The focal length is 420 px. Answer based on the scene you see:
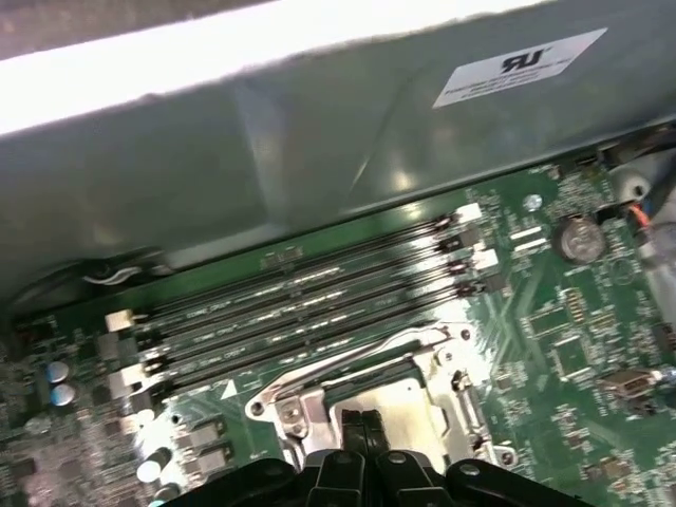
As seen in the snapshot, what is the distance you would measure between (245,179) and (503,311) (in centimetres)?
13.7

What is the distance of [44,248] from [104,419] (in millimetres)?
90

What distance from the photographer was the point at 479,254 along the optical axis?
0.568ft

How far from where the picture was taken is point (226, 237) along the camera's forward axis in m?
0.163

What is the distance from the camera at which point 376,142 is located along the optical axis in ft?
0.324

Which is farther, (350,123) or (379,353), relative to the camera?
(379,353)

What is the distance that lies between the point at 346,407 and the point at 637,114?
166 mm

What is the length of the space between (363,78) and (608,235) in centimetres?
18.3

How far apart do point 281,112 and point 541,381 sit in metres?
0.173

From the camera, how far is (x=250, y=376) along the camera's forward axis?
0.565ft

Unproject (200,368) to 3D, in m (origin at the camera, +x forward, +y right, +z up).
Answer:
(0.170, -0.056, -0.045)

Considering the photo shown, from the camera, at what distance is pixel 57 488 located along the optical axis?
160 mm

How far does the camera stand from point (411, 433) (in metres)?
0.170

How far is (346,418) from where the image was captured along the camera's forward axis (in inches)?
6.33

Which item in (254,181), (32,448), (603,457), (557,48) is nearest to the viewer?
(557,48)

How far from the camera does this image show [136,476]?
16.3 centimetres

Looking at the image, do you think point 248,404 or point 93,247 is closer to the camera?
point 93,247

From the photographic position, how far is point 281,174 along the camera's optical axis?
10.2 centimetres

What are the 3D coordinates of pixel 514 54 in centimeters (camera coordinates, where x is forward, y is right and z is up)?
(7.3, 3.1, 3.6)

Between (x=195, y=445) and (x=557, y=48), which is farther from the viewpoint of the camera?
(x=195, y=445)

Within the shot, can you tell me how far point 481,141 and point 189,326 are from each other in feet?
0.427

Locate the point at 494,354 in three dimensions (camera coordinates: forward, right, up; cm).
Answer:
(18.4, 6.9, -4.3)

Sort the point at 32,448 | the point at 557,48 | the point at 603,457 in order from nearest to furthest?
the point at 557,48 < the point at 32,448 < the point at 603,457
